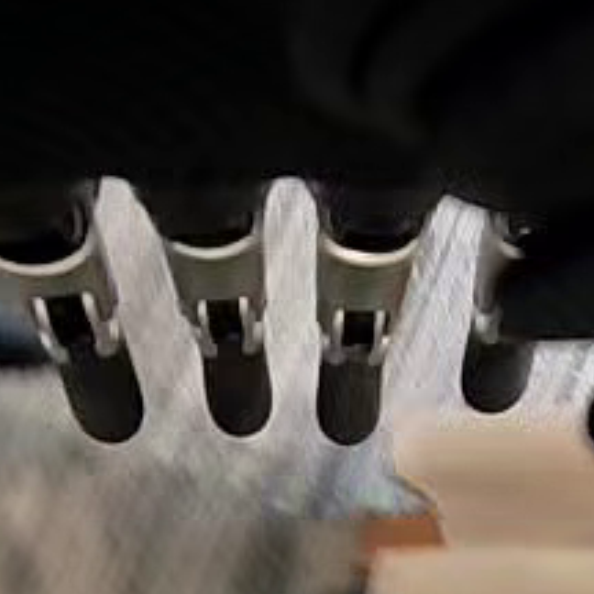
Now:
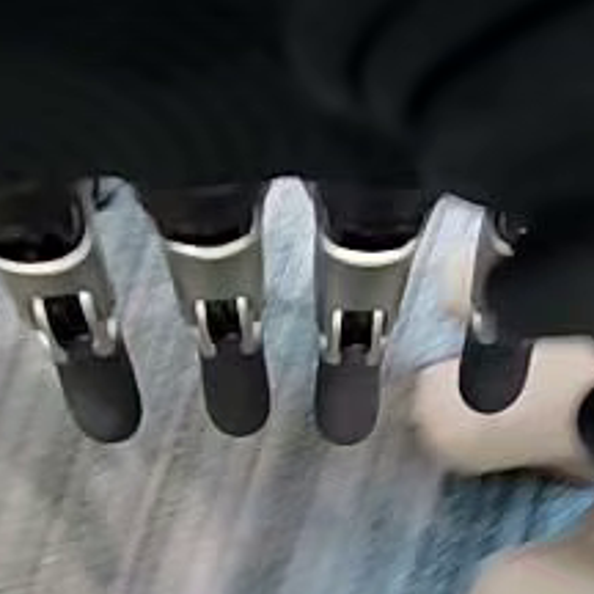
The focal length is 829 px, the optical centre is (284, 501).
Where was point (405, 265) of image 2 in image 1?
on the gripper
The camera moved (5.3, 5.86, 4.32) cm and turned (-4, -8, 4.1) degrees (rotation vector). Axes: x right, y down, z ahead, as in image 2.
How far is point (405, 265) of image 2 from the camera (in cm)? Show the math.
Same point in image 1: it moves with the camera, so can't triangulate
Depth: about 13.7 cm
